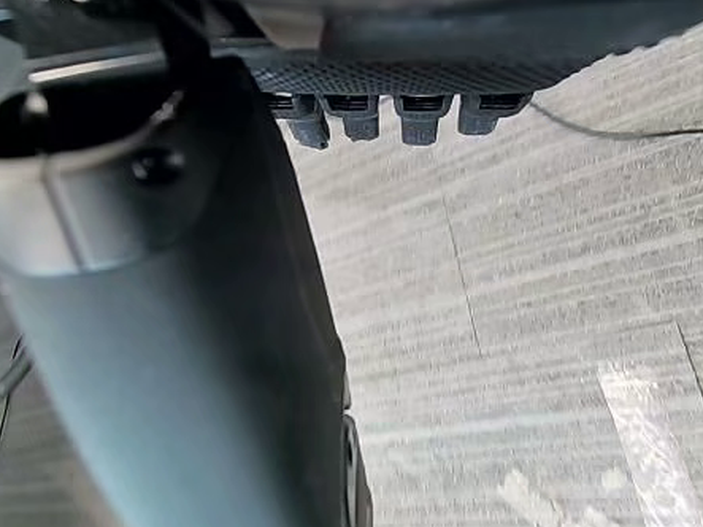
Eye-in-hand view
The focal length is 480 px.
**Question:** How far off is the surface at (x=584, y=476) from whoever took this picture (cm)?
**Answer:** 59.5

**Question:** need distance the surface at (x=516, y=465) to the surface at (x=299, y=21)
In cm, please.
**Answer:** 69.1

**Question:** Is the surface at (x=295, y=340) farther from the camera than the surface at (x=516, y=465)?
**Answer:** No

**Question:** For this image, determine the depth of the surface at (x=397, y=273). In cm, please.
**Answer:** 76.5

